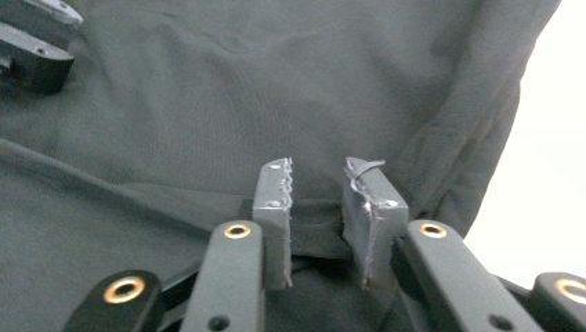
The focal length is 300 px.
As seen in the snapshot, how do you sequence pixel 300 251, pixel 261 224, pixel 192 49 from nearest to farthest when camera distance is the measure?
pixel 261 224
pixel 300 251
pixel 192 49

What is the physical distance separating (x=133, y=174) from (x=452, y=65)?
0.187 metres

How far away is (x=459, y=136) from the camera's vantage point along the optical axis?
0.133 metres

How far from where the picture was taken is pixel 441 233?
0.069m

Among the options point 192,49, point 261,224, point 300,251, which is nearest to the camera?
point 261,224

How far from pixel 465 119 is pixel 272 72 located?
10.7cm

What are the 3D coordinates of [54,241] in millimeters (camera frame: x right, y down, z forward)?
(-107, 34, 134)

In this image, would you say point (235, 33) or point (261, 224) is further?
point (235, 33)

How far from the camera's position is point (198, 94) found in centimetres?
18.2

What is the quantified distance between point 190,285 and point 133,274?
13 mm

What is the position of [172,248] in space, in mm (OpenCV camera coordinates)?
(-56, 39, 140)

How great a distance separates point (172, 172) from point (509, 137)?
174 mm

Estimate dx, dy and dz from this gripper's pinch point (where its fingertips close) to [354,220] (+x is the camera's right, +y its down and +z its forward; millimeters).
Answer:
(10, 10, -20)

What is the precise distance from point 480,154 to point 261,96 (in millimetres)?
119

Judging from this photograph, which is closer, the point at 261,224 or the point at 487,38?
the point at 261,224

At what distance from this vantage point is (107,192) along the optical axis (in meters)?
0.150

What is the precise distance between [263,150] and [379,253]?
10.4 centimetres

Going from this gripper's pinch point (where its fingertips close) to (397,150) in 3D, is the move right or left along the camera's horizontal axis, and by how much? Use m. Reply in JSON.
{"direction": "right", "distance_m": 0.048}

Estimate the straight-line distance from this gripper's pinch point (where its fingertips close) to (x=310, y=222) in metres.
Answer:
0.042

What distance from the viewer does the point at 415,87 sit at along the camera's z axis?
165 millimetres

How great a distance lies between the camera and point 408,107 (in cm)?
16.5

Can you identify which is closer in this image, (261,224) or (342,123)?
(261,224)

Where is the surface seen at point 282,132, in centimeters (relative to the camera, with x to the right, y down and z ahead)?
(-0.6, -1.9, 17.0)

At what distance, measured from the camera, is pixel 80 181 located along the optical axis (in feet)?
0.498

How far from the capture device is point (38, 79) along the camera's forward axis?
0.131m

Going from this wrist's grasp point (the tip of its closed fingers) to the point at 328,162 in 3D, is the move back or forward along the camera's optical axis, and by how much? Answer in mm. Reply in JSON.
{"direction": "forward", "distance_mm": 51}

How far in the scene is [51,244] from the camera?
0.436 feet
